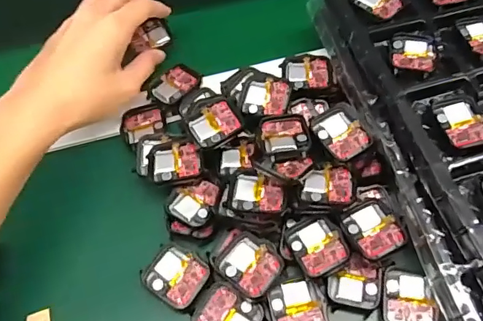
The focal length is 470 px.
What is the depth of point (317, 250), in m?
0.34
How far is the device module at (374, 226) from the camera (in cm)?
33.8
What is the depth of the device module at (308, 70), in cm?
41.2
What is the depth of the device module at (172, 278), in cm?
33.8
